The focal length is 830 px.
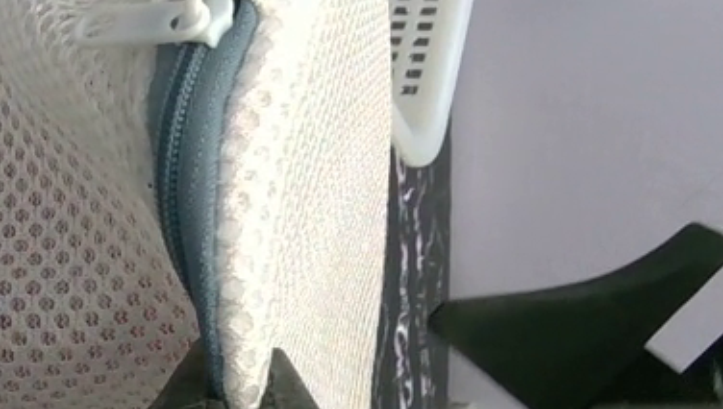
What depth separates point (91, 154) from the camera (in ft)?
0.425

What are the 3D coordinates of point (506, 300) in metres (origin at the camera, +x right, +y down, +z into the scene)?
(0.052, 0.036, 0.312)

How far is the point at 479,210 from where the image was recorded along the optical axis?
81.7cm

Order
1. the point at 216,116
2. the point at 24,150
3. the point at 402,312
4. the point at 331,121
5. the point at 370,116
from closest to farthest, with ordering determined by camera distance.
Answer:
the point at 216,116 → the point at 24,150 → the point at 331,121 → the point at 370,116 → the point at 402,312

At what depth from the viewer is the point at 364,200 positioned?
0.189 m

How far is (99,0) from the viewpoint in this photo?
13.4cm

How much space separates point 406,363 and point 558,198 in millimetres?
228

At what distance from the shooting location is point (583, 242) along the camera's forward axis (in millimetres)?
777

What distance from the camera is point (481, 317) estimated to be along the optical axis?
30.8cm

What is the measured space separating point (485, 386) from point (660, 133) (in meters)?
0.286

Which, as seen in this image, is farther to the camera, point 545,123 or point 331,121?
point 545,123

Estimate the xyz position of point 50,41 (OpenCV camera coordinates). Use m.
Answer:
(-0.050, -0.026, 0.131)

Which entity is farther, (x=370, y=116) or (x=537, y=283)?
(x=537, y=283)

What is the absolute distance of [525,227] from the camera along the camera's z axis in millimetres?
800

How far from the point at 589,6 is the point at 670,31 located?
0.073 m

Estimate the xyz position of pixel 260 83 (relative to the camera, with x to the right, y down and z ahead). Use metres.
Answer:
(-0.014, -0.016, 0.114)

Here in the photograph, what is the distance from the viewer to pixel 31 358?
0.133m

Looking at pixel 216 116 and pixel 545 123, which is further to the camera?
pixel 545 123

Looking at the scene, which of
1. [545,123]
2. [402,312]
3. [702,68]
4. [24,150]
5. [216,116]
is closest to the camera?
[216,116]

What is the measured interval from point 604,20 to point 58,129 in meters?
0.717

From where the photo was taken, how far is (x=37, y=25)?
0.133 metres

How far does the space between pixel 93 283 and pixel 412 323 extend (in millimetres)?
562

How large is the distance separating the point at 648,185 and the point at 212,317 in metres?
0.702
